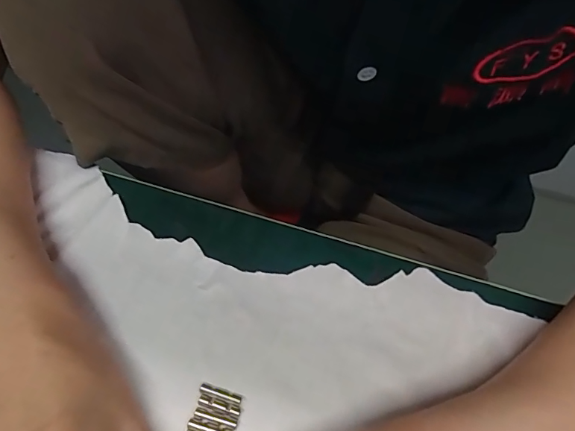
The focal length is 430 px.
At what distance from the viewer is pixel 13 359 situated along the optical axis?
16.7 centimetres

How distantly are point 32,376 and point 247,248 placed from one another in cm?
11.3

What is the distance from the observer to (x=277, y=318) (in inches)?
8.47

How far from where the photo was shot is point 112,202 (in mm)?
241

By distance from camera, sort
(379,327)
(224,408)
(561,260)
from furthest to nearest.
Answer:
1. (561,260)
2. (379,327)
3. (224,408)

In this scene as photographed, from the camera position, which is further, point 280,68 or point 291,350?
point 280,68

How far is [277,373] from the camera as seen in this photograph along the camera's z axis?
0.202 metres

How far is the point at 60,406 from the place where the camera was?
152mm

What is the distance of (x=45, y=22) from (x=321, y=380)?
218mm

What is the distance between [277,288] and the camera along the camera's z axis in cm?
22.3

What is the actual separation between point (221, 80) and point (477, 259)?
0.329 metres

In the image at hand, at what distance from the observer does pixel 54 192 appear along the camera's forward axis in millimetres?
246

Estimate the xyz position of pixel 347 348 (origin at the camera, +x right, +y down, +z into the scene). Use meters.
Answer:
(0.030, 0.066, 0.209)

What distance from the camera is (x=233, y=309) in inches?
8.56

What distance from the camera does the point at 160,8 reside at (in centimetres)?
20.9

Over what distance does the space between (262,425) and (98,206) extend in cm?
14.7

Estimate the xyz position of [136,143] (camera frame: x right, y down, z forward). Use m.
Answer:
(-0.090, -0.043, 0.254)

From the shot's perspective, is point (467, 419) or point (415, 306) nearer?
point (467, 419)

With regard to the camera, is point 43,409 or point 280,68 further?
point 280,68

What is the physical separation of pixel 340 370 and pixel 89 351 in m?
0.114

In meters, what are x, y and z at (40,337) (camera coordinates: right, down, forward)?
(-0.100, 0.049, 0.171)

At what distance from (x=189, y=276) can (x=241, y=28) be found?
14.2 centimetres

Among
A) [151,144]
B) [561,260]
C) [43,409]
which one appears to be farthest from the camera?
[561,260]
